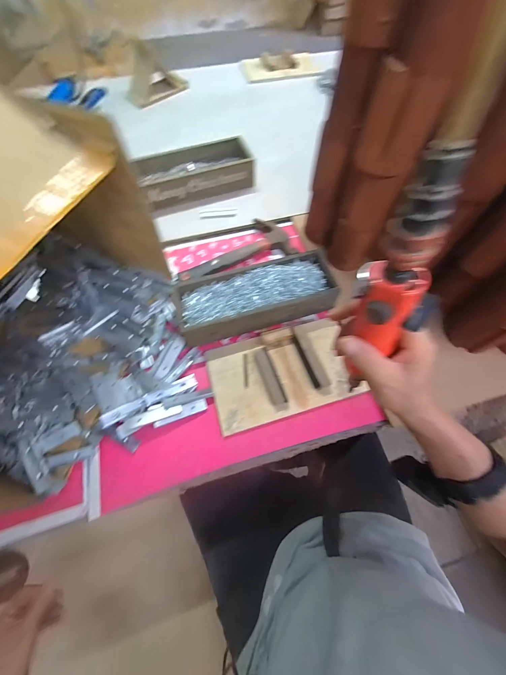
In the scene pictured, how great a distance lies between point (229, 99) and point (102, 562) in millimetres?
1264

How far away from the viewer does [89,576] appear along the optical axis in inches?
20.12

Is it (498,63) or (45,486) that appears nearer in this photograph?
(498,63)

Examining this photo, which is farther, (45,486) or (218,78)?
(218,78)

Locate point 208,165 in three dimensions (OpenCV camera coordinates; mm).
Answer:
(-108, -417, 618)

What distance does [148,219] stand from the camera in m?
0.400

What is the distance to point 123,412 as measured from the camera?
389mm

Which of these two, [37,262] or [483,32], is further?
[37,262]

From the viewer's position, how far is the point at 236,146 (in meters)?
0.607

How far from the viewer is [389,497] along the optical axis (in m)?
0.491

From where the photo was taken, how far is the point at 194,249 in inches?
21.96

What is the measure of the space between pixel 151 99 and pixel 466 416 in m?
1.690

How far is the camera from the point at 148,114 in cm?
77.5

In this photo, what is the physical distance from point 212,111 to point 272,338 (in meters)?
0.794

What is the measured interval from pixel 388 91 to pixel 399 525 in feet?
2.081

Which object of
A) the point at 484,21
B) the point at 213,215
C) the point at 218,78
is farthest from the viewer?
the point at 218,78

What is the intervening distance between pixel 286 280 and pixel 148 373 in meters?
0.289

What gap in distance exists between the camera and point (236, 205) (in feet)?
2.003

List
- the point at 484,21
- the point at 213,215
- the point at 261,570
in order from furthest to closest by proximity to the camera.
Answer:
the point at 213,215 → the point at 261,570 → the point at 484,21

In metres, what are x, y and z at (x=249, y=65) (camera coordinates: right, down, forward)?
(-0.011, -0.929, 0.870)

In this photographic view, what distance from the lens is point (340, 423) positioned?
1.317 ft

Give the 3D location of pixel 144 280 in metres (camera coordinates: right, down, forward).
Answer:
(-0.209, -0.109, 0.487)

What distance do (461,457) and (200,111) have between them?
105.1 cm
